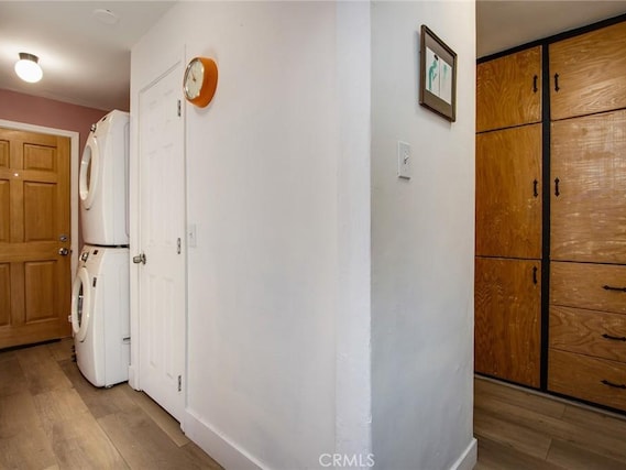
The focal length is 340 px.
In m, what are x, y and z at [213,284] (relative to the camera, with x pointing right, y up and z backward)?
(-0.46, -0.23, -1.63)

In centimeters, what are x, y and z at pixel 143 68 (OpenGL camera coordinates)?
(-110, 109, -229)

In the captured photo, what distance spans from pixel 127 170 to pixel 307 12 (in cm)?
185

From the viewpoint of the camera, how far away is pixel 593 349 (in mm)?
1978

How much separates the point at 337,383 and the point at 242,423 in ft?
2.16

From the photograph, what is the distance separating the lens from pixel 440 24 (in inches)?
50.8

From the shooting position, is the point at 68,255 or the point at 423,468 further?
the point at 68,255

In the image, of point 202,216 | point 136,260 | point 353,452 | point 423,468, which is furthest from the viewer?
point 136,260

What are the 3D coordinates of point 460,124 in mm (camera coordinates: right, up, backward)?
(627, 467, -1431)

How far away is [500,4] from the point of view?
185cm

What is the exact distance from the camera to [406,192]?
44.2 inches

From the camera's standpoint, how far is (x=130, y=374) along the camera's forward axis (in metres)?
2.42

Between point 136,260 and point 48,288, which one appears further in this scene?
point 48,288

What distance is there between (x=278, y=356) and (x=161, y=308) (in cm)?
110

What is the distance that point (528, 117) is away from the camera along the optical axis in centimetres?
220

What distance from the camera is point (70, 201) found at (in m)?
3.47

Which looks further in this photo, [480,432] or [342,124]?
[480,432]

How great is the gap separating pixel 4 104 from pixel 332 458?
3.92 metres

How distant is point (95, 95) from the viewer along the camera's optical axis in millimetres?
3305

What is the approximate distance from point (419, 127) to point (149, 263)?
1.83 metres

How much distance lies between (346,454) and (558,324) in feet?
5.90

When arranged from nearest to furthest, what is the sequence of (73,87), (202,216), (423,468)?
(423,468)
(202,216)
(73,87)

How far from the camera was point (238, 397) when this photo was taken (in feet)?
4.92
